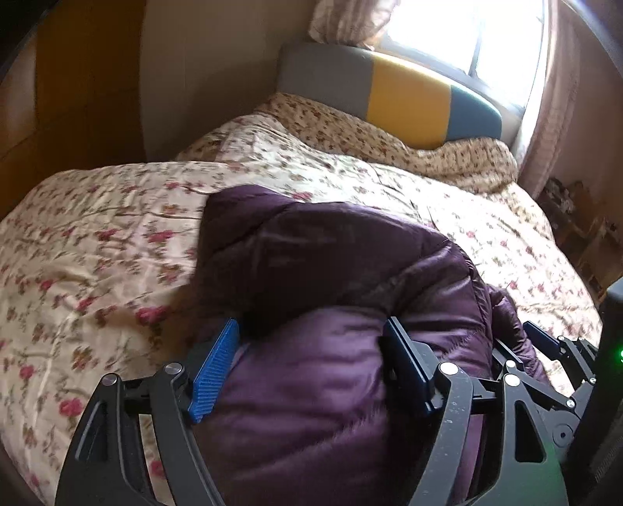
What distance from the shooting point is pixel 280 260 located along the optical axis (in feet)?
0.374

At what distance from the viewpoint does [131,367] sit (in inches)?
4.91

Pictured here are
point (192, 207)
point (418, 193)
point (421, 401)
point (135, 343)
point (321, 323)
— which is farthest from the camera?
point (418, 193)

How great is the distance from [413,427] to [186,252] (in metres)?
0.226

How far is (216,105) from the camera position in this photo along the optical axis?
0.850m

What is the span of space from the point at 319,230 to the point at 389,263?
0.126 feet

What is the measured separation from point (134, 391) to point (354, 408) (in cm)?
7.9

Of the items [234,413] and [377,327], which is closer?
[234,413]

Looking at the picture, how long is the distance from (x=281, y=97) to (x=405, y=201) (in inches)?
26.01

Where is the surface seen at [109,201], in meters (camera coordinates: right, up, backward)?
(-0.301, 0.089, -0.256)

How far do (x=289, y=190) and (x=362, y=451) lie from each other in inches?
12.02

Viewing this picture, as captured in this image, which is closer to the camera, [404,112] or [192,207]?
[192,207]

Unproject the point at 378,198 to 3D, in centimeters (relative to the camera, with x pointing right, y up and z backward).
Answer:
(10.3, 9.5, -35.2)

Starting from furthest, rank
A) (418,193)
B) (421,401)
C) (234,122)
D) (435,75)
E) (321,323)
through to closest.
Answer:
(435,75), (234,122), (418,193), (321,323), (421,401)

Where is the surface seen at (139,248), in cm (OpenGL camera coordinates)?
(-18.0, 1.3, -20.5)

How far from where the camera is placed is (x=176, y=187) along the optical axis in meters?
0.283

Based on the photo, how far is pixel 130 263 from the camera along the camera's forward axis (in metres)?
0.189

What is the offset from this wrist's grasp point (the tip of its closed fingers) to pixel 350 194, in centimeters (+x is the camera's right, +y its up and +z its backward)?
(5.8, 13.3, -21.3)

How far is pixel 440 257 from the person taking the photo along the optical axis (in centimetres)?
11.8

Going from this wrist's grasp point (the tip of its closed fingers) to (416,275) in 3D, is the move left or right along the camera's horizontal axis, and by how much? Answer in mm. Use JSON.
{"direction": "right", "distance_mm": 54}

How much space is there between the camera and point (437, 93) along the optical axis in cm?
71.4

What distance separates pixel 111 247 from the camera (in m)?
0.201

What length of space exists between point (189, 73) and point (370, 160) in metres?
0.860

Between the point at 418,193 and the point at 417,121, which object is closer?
the point at 418,193

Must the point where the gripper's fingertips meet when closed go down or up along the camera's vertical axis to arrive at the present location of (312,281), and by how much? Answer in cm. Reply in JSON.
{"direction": "up", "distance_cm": 2.5}

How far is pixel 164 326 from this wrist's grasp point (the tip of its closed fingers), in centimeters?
11.5

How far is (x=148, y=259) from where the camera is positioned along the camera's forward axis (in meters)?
0.196
